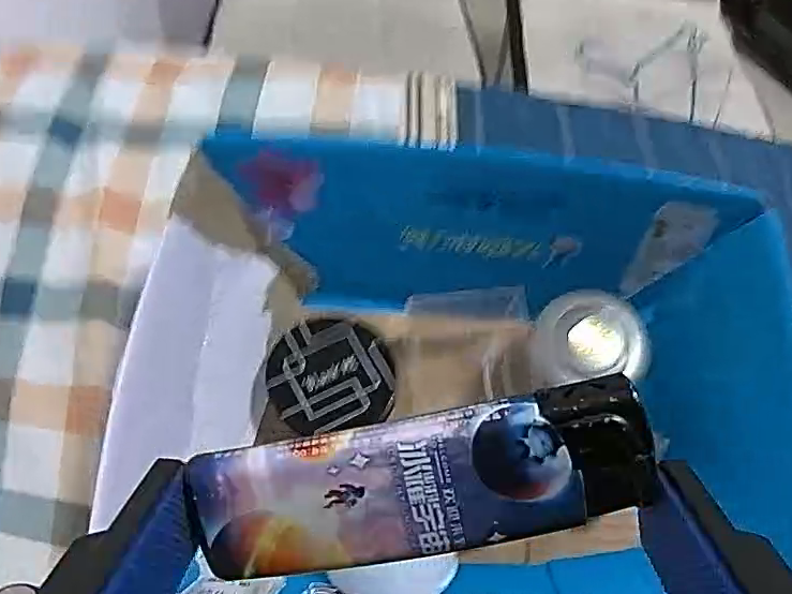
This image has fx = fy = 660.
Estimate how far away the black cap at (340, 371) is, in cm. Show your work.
Real size ≈ 7.3 cm
Endpoints: (265, 386), (393, 362)
Size in pixels = √((393 - 265)² + (386 - 362)²) = 130 px
Depth = focal length × real size / size in pixels = 660 × 7.3 / 130 = 37.1 cm
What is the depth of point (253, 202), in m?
0.363
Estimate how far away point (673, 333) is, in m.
0.387
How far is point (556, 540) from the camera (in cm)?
35.2
